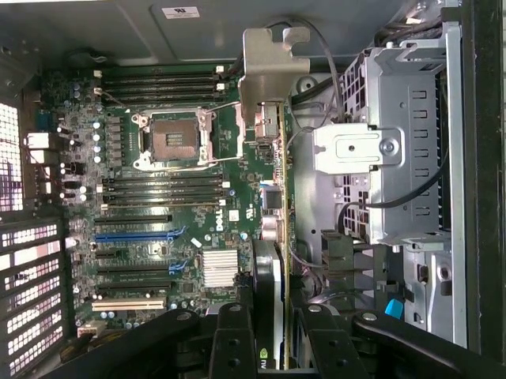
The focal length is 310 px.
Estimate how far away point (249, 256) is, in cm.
38.2
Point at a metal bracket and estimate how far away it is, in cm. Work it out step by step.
Pixel: (346, 148)
Opposite edges: (314, 150), (402, 146)
Apparent size = √((402 - 314)² + (150 - 146)²) = 88 px
Physical size ≈ 8.7 cm
Depth = focal length × physical size / apparent size = 310 × 8.7 / 88 = 30.6 cm
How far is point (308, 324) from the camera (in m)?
0.098
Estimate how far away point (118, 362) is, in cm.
7.6
